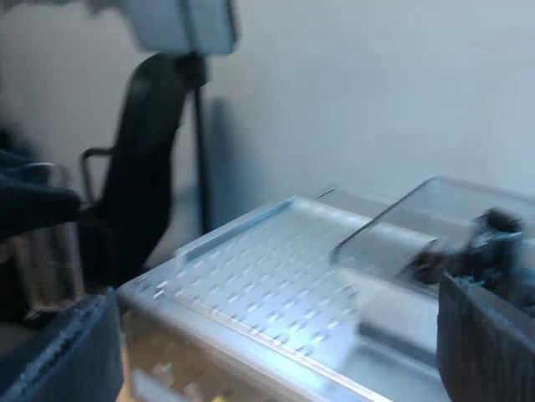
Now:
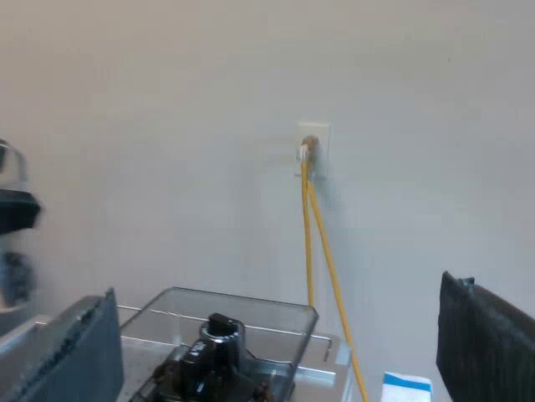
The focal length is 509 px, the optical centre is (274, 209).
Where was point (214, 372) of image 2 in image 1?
[495, 267]
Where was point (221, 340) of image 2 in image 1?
[504, 237]
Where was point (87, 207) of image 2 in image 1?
[307, 105]
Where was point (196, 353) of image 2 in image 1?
[478, 247]
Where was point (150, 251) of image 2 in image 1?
[363, 155]
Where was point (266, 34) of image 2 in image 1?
out of view
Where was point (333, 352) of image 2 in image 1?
out of view
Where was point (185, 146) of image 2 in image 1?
[416, 43]
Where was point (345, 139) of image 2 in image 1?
out of view
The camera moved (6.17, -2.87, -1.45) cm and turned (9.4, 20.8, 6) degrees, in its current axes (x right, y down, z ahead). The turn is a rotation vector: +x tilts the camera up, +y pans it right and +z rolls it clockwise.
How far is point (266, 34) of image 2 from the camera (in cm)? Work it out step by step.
Match in image 1: out of view, so can't triangulate
Estimated depth: about 107.3 cm
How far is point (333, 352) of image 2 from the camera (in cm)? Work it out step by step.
Match in image 1: out of view, so can't triangulate
Estimated depth: about 46.7 cm
